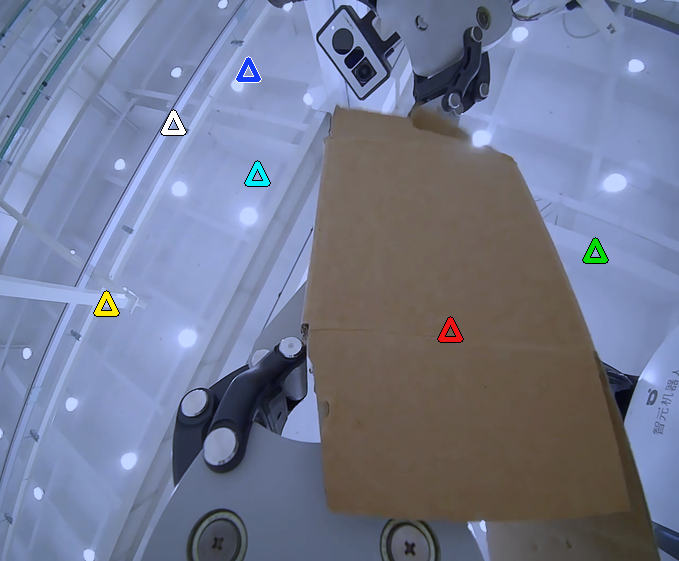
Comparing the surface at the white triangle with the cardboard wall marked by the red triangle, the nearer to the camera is the cardboard wall marked by the red triangle.
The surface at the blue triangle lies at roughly 3.55 metres from the camera.
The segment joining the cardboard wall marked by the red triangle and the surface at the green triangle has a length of 3.53 metres.
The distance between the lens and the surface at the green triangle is 2.37 metres.
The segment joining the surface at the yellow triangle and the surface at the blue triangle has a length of 3.71 metres.
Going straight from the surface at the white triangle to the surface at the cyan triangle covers 1.13 metres.
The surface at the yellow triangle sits 2.96 metres from the camera.
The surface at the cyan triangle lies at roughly 3.53 metres from the camera.
